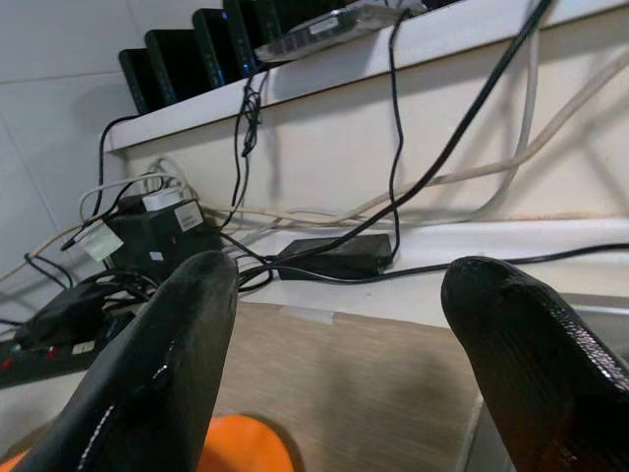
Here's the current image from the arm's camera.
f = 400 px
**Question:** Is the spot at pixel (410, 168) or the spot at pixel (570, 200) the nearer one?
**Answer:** That would be the spot at pixel (570, 200).

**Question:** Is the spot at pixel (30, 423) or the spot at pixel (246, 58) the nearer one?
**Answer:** That would be the spot at pixel (30, 423).

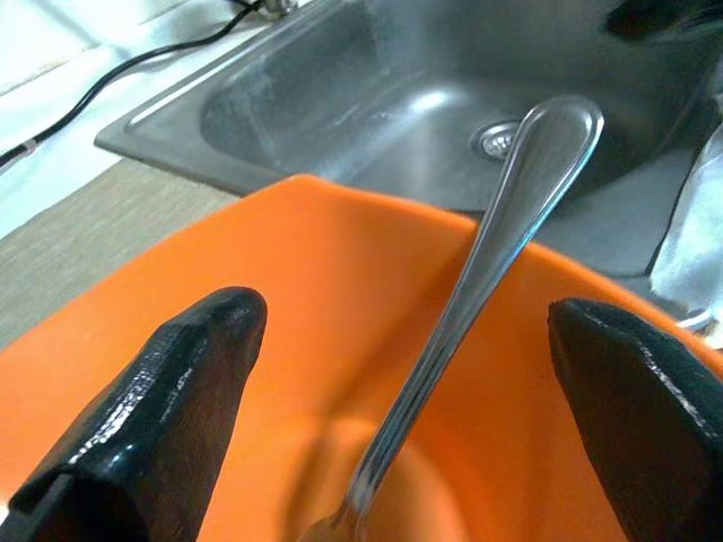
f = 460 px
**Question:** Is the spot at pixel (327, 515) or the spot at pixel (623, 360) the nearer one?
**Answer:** That would be the spot at pixel (623, 360).

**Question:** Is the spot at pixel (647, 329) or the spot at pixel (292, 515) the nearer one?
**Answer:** That would be the spot at pixel (647, 329).

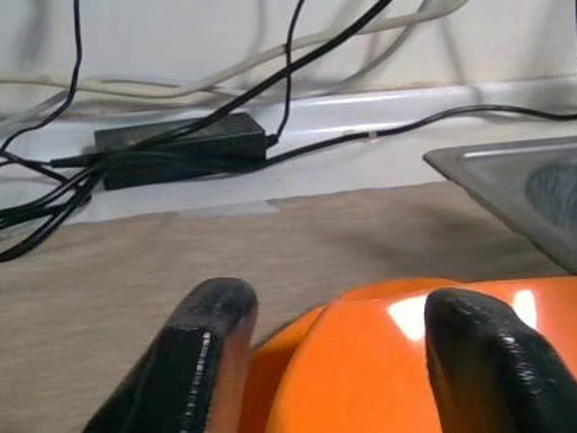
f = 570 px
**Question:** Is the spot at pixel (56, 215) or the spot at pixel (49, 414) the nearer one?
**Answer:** That would be the spot at pixel (49, 414).

